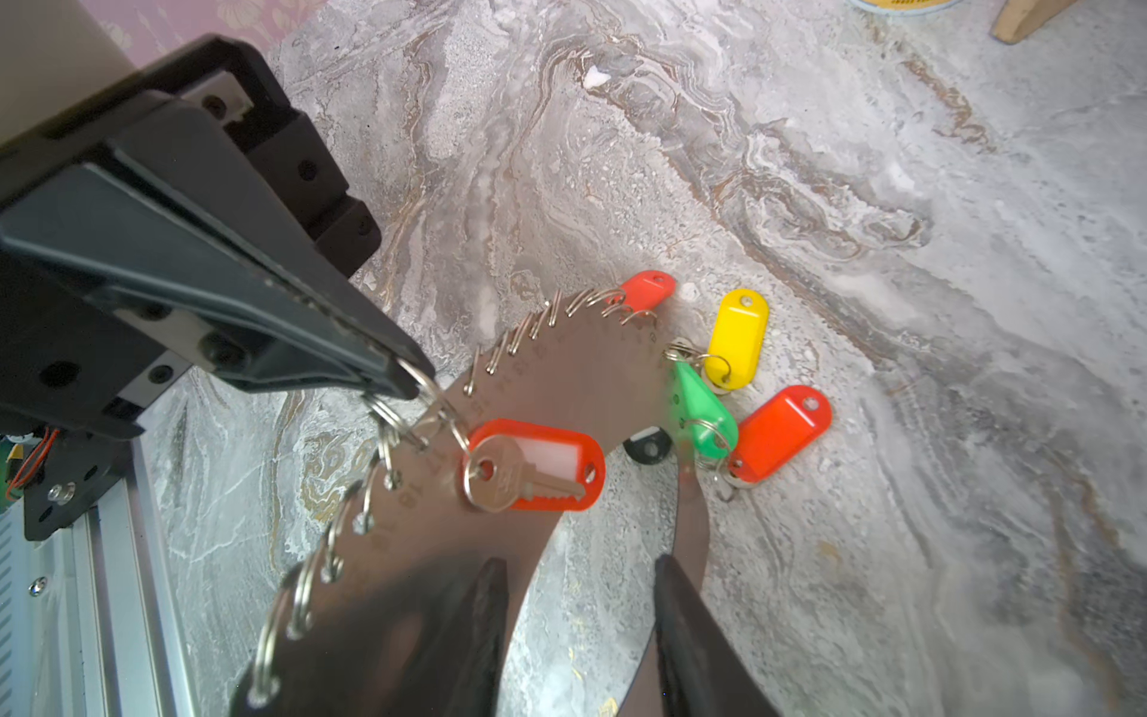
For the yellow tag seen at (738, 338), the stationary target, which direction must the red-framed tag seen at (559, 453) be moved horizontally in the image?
Right
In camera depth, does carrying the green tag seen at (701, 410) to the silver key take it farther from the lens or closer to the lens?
Closer
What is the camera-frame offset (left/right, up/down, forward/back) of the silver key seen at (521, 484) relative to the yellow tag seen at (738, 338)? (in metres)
Left by 0.088 meters, down by 0.037 meters and back by 0.080 meters
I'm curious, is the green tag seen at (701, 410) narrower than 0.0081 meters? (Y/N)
N
